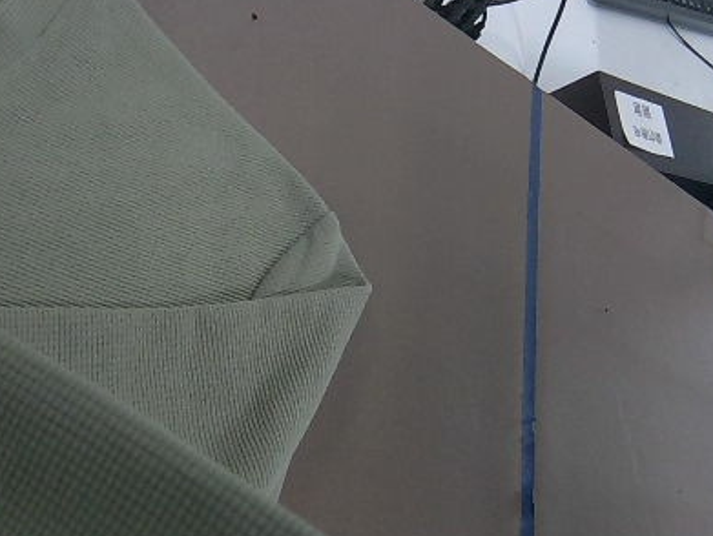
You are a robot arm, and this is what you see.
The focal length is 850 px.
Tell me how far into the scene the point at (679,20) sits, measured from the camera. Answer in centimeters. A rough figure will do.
It's 101 centimeters away.
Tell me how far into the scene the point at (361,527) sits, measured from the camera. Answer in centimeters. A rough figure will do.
It's 38 centimeters away.
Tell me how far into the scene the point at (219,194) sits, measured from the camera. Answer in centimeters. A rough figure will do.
It's 37 centimeters away.
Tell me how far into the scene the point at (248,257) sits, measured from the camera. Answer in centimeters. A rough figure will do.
It's 37 centimeters away.
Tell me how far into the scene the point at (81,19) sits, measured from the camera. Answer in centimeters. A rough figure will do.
It's 34 centimeters away.
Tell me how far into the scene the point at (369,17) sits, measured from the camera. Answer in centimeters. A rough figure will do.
It's 47 centimeters away.
